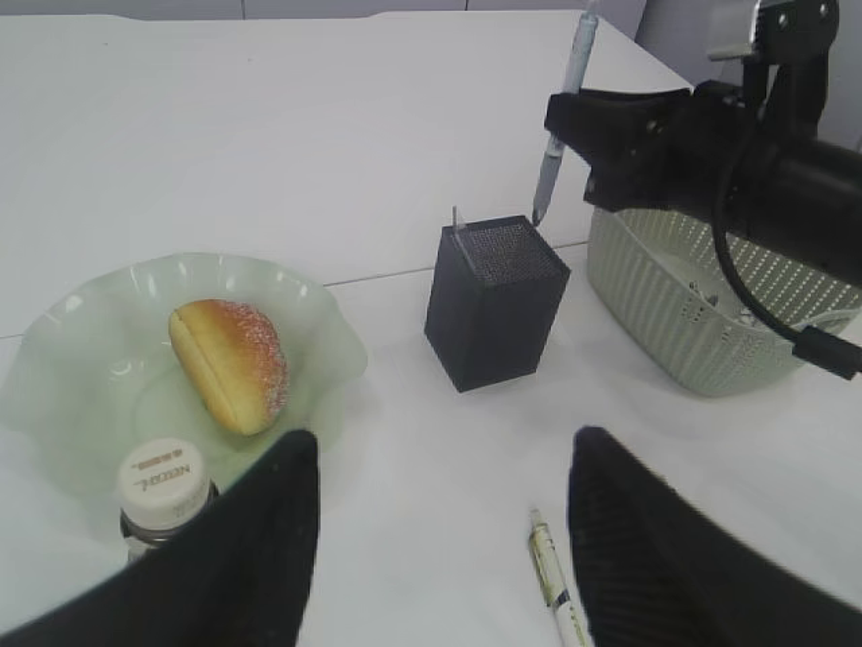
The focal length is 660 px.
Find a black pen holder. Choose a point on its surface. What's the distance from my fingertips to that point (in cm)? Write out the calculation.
Where the fingertips would meet: pixel (445, 474), depth ≈ 12.0 cm
Black pen holder: pixel (501, 279), depth ≈ 44.7 cm
Ahead = object depth − fingertip depth = 44.7 − 12.0 = 32.7 cm
Right of the fingertips ≈ 4.4 cm
Down from the fingertips ≈ -4.6 cm
Distance = √(ahead² + right² + down²) = √(32.7² + 4.4² + (-4.6)²) = 33.3 cm
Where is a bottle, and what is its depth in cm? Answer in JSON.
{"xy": [166, 488], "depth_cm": 24.7}
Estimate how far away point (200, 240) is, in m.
0.605
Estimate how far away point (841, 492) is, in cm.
49.1
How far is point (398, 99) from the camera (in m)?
0.863
